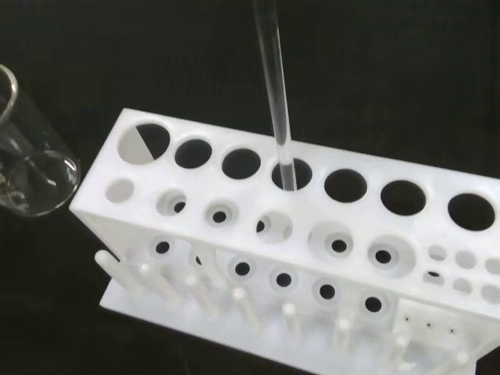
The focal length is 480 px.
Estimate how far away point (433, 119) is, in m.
0.367
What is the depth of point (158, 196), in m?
0.253
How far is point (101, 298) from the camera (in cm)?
31.7
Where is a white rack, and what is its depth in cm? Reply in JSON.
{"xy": [313, 257], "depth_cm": 22.5}
